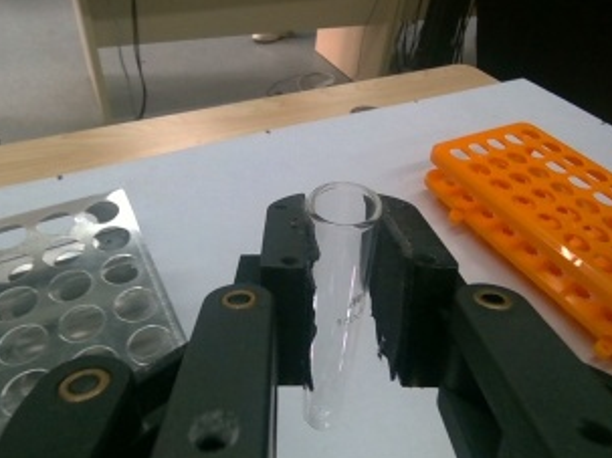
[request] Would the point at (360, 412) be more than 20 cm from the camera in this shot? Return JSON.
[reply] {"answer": true}
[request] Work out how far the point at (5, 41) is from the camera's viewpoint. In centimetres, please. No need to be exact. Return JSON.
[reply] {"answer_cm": 207}
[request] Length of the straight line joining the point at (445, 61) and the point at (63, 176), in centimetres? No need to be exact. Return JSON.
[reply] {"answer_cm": 139}
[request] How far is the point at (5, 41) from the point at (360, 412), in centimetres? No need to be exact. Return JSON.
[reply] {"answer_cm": 257}
